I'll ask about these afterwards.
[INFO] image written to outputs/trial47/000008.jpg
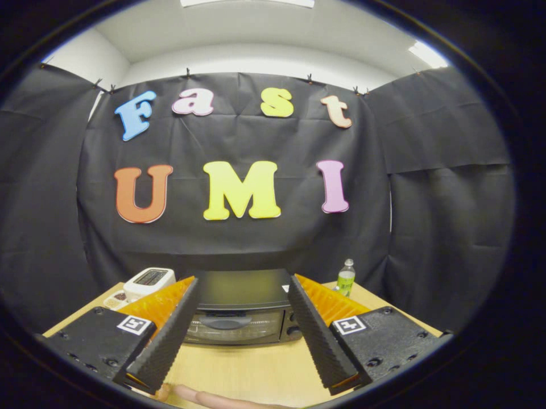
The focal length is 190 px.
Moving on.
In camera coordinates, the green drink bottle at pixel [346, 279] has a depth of 55cm.
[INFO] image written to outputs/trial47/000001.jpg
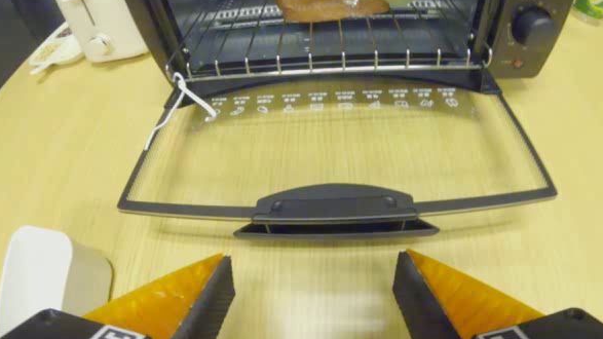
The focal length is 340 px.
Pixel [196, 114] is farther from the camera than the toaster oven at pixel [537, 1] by 12cm.
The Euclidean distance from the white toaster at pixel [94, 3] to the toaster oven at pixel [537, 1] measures 42cm.
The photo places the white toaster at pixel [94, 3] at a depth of 27cm.
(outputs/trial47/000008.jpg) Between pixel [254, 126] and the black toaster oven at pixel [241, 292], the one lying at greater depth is pixel [254, 126].
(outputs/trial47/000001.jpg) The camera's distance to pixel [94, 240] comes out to 21cm.
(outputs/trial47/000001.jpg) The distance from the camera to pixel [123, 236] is 21cm.
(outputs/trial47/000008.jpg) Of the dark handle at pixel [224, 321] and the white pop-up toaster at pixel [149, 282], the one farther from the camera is the white pop-up toaster.
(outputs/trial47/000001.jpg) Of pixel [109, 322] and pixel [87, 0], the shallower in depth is pixel [109, 322].
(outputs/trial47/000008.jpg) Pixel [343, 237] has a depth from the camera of 95cm.
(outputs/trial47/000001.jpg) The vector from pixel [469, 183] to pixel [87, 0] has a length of 42cm.
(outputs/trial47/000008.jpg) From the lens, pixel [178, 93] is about 83cm away.
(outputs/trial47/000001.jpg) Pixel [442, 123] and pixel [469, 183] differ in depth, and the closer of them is pixel [469, 183].
